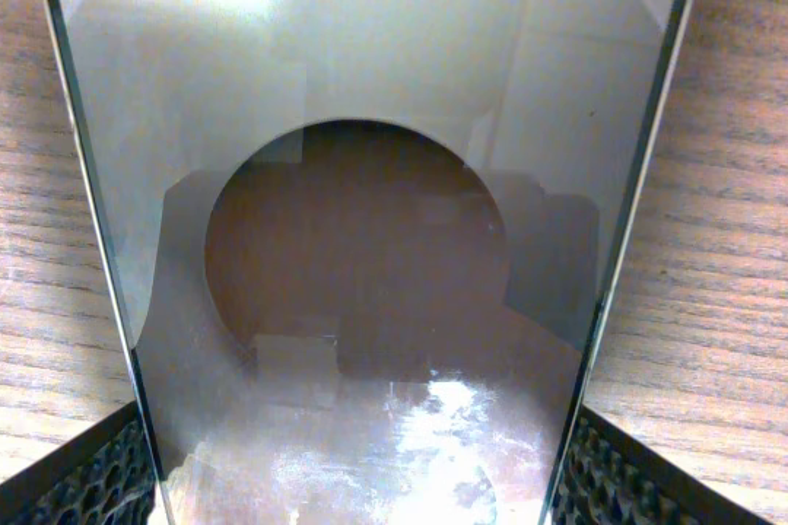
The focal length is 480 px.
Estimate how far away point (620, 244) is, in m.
0.076
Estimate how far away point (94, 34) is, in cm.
6.4
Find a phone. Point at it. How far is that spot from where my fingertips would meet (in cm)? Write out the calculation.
Where the fingertips would meet: pixel (352, 430), depth: about 9.5 cm
Phone: pixel (364, 161), depth: about 7.0 cm
Ahead = object depth - fingertip depth = 7.0 - 9.5 = -2.5 cm
Right of the fingertips: about 0.2 cm
Down from the fingertips: about -4.9 cm
Distance = sqrt(ahead^2 + right^2 + down^2) = sqrt((-2.5)^2 + 0.2^2 + (-4.9)^2) = 5.5 cm
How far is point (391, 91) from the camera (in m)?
0.066
